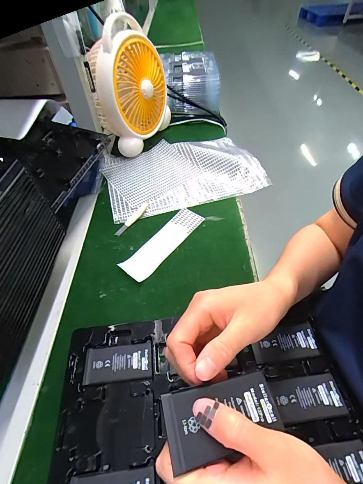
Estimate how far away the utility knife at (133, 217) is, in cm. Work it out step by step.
Opposite edges: (114, 236), (147, 204)
True span parallel to the image plane ≈ 8.8 cm
Span in pixels = √((147 − 114)² + (236 − 204)²) = 46 px
Focal length ≈ 250 px
Distance from the camera = focal length × true span / span in pixels = 250 × 8.8 / 46 = 47.8 cm
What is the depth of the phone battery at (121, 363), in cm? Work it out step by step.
Opposite edges: (84, 367), (151, 360)
True span parallel to the image plane ≈ 8.7 cm
Span in pixels = √((151 − 84)² + (367 − 360)²) = 67 px
Distance from the camera = focal length × true span / span in pixels = 250 × 8.7 / 67 = 32.5 cm
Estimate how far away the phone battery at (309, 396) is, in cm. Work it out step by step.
Opposite edges: (276, 403), (340, 393)
True span parallel to the image plane ≈ 7.6 cm
Span in pixels = √((340 − 276)² + (403 − 393)²) = 65 px
Distance from the camera = focal length × true span / span in pixels = 250 × 7.6 / 65 = 29.2 cm
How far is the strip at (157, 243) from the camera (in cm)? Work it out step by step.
Opposite edges: (128, 275), (198, 214)
True span parallel to the image plane ≈ 16.9 cm
Span in pixels = √((198 − 128)² + (275 − 214)²) = 93 px
Distance from the camera = focal length × true span / span in pixels = 250 × 16.9 / 93 = 45.4 cm
